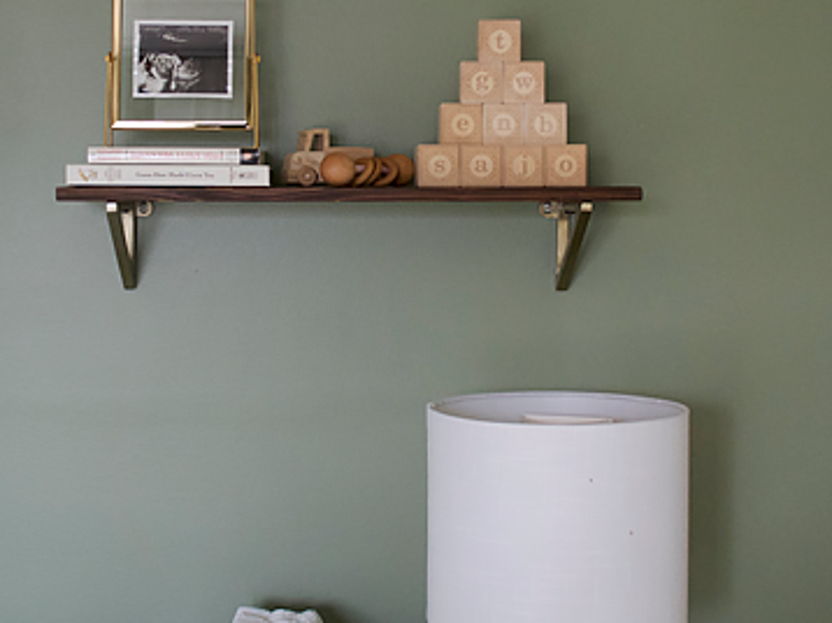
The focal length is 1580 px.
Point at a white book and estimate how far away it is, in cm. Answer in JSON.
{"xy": [166, 175], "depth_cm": 160.3}
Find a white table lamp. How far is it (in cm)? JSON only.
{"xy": [558, 591], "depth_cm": 145.2}
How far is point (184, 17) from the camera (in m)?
1.735
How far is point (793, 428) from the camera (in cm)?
177.5
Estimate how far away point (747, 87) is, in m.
1.766
